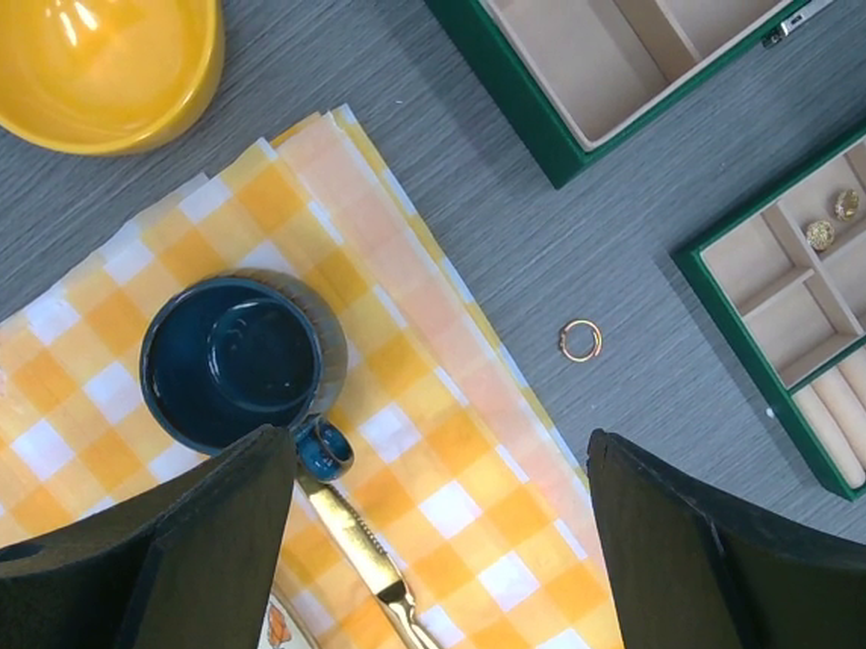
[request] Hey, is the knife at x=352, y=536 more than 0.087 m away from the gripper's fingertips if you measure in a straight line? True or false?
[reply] True
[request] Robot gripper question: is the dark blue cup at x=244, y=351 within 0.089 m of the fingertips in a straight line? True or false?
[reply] False
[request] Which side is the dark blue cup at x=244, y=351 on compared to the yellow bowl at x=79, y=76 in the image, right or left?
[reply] Right
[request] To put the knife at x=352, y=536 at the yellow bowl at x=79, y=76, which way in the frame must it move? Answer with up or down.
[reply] Up
